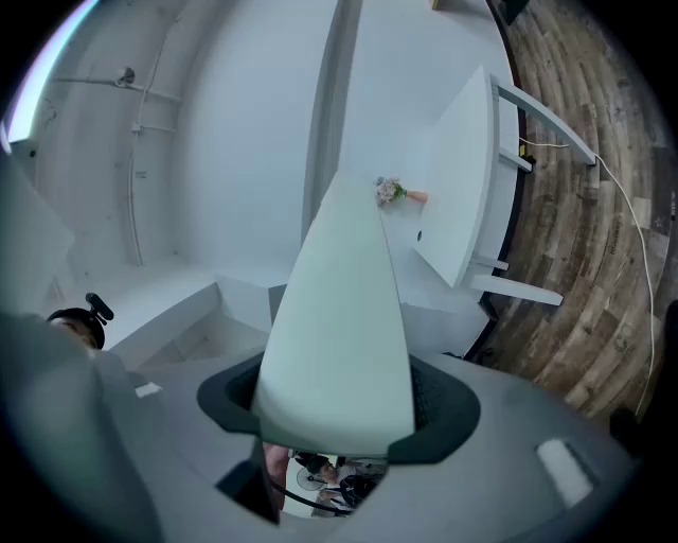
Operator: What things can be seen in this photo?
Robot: a white table, a small bouquet, a cable, pipes, a fan, people and gripper parts
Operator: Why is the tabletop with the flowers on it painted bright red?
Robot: The tabletop isn't red; it is white.
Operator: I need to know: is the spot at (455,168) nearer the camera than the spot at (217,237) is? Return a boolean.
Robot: true
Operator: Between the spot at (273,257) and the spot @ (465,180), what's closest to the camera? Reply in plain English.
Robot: Of the spot at (273,257) and the spot @ (465,180), the camera is closer to the spot @ (465,180).
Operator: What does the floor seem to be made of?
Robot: wood planks
